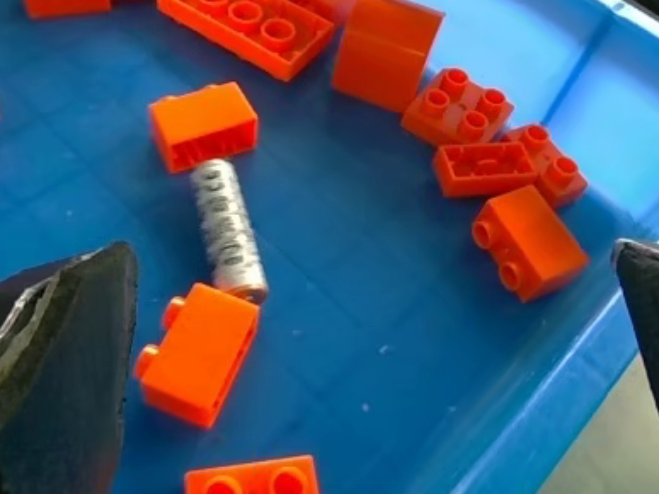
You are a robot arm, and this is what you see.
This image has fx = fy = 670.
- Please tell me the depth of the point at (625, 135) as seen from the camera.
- Approximately 8.6 inches
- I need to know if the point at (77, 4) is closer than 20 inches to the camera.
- Yes
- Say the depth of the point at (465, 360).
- Approximately 7.6 inches
